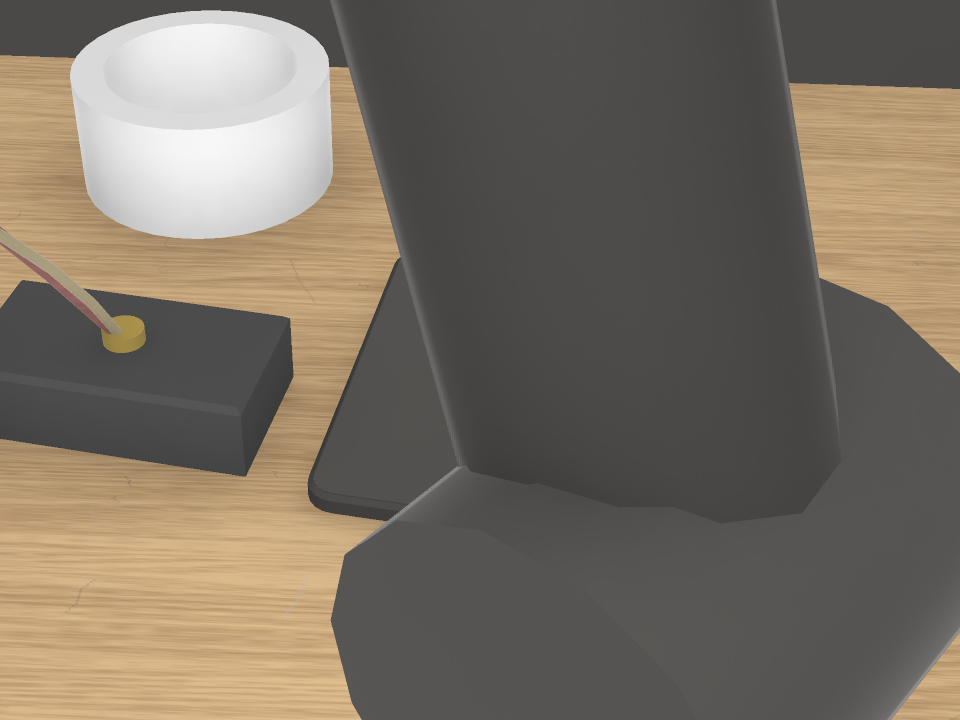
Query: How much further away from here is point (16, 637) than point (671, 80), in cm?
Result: 22.4 cm.
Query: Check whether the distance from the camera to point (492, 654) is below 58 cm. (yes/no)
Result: Yes.
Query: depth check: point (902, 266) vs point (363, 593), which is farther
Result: Point (902, 266).
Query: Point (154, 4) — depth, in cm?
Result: 222.0 cm.
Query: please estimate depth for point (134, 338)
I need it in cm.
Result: 51.4 cm.
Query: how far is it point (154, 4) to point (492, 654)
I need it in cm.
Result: 207.4 cm.
